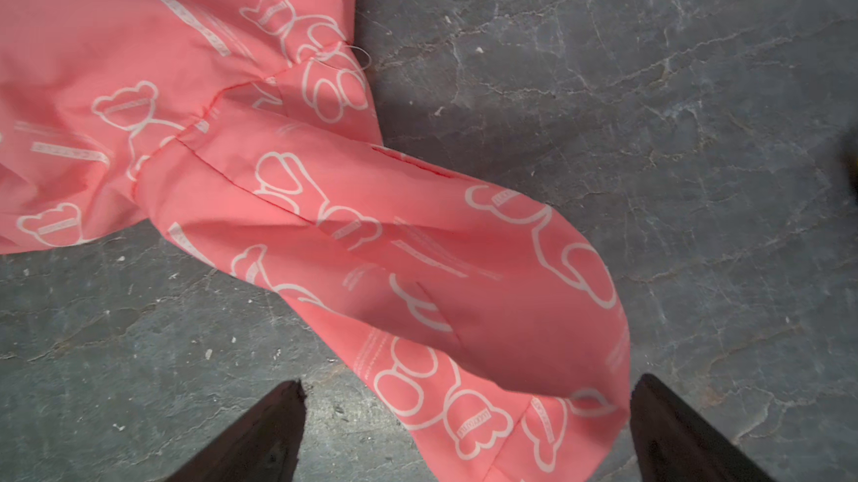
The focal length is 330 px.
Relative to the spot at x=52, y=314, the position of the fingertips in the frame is lower.
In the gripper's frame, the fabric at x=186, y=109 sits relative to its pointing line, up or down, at 0.06m up.
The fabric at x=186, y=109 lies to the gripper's left.
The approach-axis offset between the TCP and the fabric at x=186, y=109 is 0.12m.
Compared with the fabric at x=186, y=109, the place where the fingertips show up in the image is lower.
